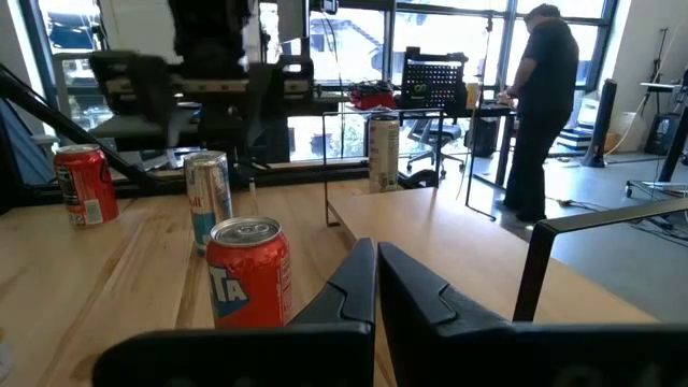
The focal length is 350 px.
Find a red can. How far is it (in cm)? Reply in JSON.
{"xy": [82, 171], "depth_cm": 51.1}
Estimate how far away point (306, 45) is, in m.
1.490
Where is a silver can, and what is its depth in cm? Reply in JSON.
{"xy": [383, 123], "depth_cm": 62.5}
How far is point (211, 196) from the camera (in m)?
0.440
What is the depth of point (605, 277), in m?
1.936
